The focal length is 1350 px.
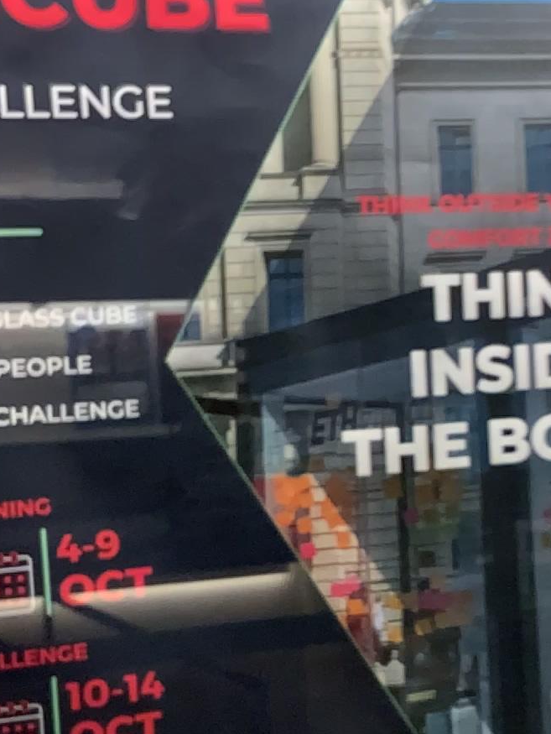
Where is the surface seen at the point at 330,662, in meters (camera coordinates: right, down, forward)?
(0.06, 0.32, 1.45)

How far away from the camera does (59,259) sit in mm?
1379

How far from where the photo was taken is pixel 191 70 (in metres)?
1.40

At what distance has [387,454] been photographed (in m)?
1.46

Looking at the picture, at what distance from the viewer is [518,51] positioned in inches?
58.5

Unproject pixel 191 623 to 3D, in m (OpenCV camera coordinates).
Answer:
(-0.09, 0.27, 1.41)

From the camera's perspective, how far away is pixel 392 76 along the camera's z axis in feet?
4.76

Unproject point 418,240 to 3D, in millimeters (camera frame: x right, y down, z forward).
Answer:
(154, -137, 1459)

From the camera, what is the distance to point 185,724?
1414 millimetres

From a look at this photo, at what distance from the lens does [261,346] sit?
142 cm

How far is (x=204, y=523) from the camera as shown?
4.65 feet

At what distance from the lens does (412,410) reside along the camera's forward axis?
1464 mm
